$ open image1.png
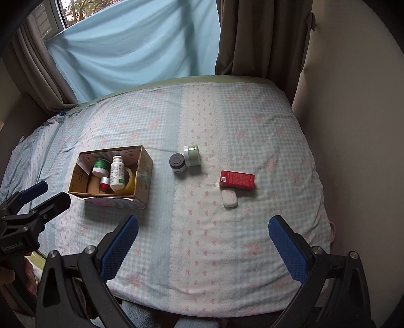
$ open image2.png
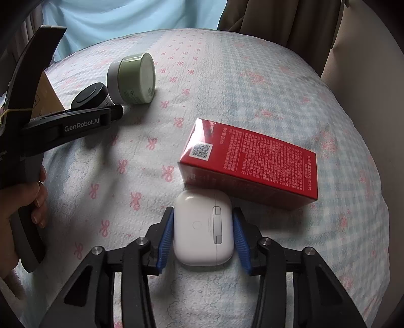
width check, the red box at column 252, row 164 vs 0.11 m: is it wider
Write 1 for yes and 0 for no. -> 0
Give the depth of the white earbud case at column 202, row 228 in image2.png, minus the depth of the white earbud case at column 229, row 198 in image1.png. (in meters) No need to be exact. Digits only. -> -0.35
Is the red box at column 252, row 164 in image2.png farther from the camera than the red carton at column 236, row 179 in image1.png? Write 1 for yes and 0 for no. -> 0
